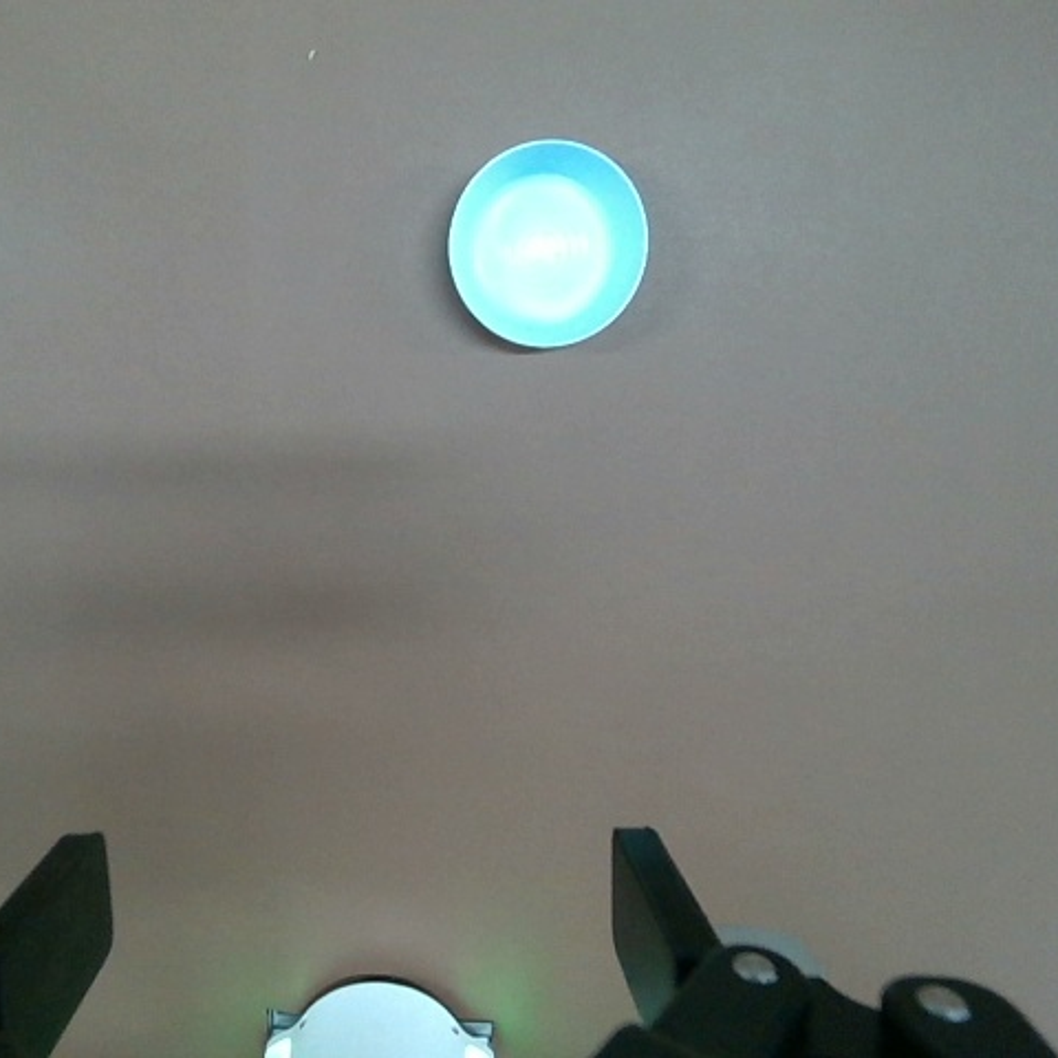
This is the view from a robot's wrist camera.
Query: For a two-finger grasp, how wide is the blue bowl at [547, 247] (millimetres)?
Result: 123 mm
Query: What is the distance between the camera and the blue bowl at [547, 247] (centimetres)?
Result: 54.7 cm
